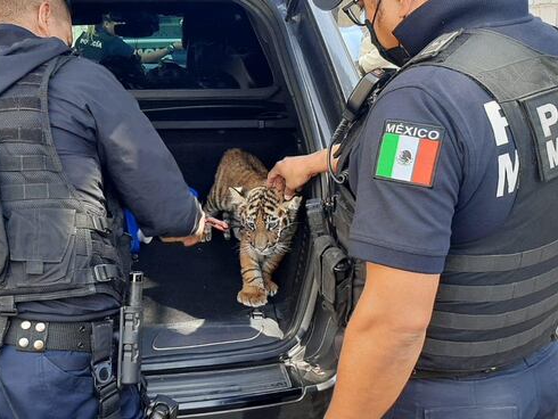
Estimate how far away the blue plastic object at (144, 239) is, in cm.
204.3
